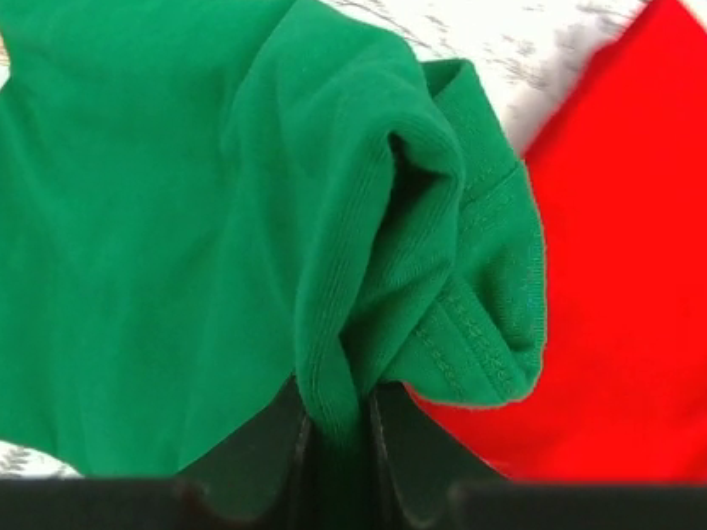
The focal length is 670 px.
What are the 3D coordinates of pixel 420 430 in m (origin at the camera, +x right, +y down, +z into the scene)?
(0.010, 0.024, 0.096)

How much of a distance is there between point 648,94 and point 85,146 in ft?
0.724

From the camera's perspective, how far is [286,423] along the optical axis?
9.9cm

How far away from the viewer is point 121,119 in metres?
0.221

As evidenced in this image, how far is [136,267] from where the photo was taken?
0.723ft

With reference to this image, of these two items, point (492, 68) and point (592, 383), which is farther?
point (492, 68)

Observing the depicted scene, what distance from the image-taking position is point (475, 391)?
0.413ft

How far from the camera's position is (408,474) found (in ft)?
0.259

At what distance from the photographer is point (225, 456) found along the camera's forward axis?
86mm

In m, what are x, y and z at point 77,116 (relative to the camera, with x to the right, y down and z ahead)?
(-0.097, -0.052, 0.234)

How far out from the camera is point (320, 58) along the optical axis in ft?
0.468

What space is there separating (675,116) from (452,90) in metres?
0.187

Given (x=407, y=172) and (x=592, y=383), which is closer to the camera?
(x=407, y=172)

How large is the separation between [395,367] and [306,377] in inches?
0.84

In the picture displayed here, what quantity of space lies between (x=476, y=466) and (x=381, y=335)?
38 mm

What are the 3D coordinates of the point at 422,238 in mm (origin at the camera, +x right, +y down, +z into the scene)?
(12, -5, 117)

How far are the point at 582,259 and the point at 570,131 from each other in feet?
0.175

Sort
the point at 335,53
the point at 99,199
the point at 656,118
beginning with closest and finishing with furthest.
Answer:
1. the point at 335,53
2. the point at 99,199
3. the point at 656,118

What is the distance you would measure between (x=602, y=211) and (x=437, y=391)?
7.30 inches

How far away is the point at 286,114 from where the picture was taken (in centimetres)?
14.1

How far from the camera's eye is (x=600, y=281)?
0.284m

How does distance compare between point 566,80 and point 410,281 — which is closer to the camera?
point 410,281

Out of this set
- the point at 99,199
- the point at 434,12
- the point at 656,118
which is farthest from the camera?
the point at 434,12
